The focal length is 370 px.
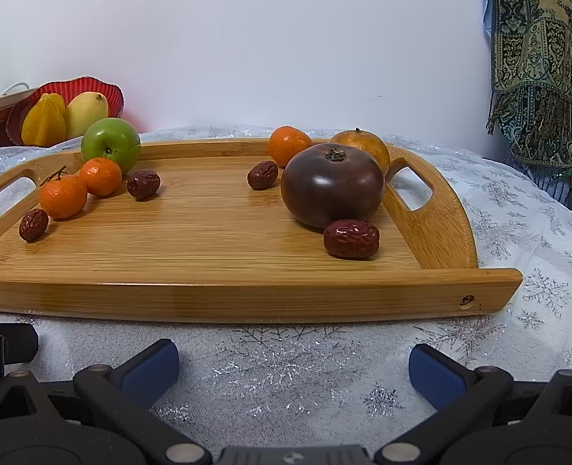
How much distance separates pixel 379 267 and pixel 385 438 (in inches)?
3.87

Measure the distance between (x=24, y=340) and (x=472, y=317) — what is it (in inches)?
8.51

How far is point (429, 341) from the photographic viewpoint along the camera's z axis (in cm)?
15.8

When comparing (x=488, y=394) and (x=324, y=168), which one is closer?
(x=488, y=394)

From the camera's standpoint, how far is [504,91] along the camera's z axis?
21.94 inches

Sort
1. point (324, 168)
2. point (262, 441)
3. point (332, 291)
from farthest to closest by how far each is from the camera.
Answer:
point (324, 168) → point (332, 291) → point (262, 441)

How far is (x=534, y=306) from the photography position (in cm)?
17.8

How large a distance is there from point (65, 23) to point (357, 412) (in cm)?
84.3

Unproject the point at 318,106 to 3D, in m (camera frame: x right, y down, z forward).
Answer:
(0.061, -0.241, 0.675)

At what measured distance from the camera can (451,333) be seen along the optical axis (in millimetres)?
162

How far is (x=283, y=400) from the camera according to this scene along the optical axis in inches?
5.22

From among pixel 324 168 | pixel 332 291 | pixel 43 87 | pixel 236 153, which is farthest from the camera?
pixel 43 87

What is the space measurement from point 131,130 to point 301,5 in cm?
45.8

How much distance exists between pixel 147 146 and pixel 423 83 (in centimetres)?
53.3

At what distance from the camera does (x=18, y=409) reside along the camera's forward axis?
62 millimetres

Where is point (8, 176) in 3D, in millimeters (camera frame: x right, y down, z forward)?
(-251, -56, 263)

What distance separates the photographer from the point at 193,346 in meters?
0.156

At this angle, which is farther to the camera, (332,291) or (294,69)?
(294,69)

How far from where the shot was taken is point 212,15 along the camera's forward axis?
1.955 feet

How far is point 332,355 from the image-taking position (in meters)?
0.153

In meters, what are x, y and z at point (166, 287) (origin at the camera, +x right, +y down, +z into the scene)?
(-0.051, 0.023, 0.152)

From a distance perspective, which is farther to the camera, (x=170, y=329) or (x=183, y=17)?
(x=183, y=17)
